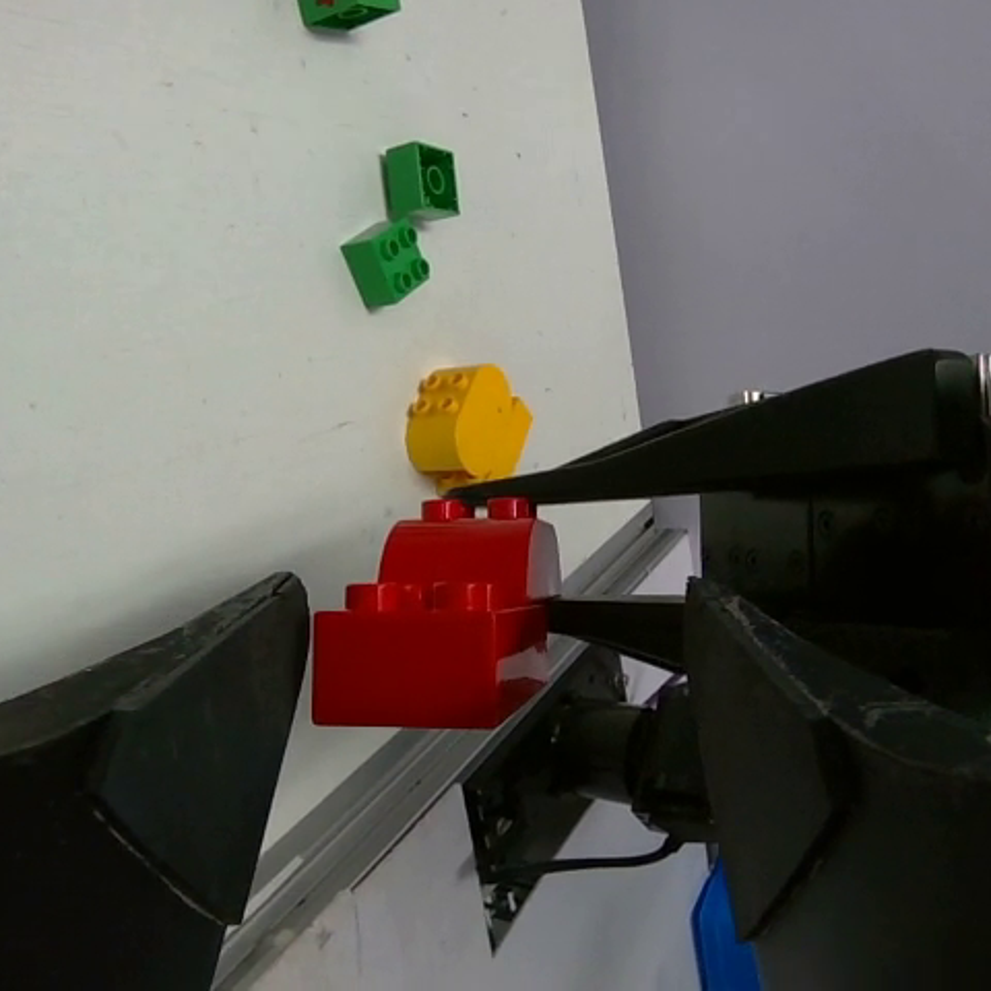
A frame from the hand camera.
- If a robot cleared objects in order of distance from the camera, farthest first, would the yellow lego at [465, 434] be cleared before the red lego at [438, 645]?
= yes
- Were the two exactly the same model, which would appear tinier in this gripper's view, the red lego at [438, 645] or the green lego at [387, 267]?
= the green lego
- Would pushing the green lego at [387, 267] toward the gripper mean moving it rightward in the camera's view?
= yes
